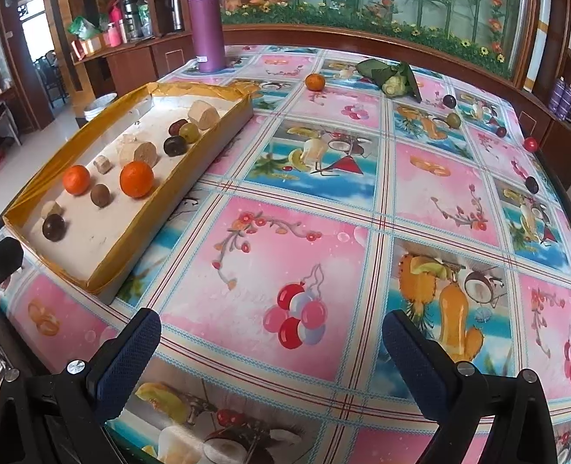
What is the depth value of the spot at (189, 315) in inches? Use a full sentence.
Judging by eye, the spot at (189, 315) is 6.4 inches from the camera.
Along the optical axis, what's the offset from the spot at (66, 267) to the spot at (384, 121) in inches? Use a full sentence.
The difference in camera distance, the spot at (384, 121) minus the spot at (66, 267), is 6.0 inches.
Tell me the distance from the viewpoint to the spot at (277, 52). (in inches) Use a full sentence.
Relative to the camera, the spot at (277, 52) sits at a depth of 20.4 inches.
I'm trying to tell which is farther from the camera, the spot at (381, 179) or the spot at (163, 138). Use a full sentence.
Looking at the spot at (381, 179) and the spot at (163, 138), the one further back is the spot at (163, 138).
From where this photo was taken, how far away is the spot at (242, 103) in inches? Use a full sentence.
The range from the camera to the spot at (242, 103) is 11.1 inches.
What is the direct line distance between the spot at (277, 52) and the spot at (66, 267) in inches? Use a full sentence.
In the real scene, the spot at (277, 52) and the spot at (66, 267) are separated by 23.3 inches, point to point.
